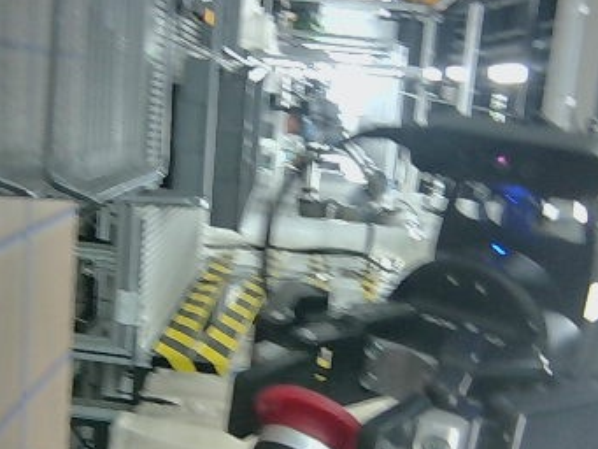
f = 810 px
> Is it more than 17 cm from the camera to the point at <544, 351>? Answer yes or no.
yes
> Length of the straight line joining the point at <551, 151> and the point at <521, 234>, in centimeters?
Around 3.9 cm, point to point.
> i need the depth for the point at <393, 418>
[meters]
0.311 m from the camera.
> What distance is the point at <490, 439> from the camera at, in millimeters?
The depth is 323 mm.
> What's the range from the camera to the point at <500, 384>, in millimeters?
333 mm.
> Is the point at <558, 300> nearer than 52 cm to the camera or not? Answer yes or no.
yes
